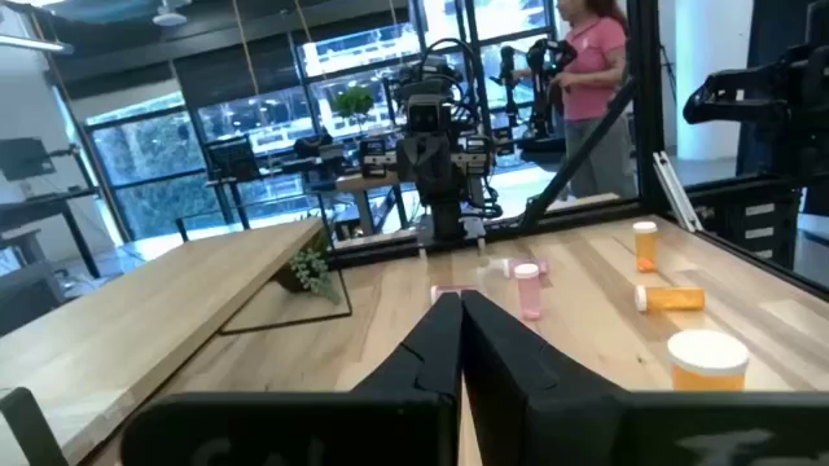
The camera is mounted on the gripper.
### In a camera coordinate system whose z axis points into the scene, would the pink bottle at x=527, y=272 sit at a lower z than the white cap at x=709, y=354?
No

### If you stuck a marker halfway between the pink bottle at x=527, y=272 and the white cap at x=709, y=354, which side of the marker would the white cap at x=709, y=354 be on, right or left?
Right

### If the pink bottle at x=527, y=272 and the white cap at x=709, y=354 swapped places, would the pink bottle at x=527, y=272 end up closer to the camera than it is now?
Yes

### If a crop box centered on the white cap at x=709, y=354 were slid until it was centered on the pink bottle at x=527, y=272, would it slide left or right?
Left

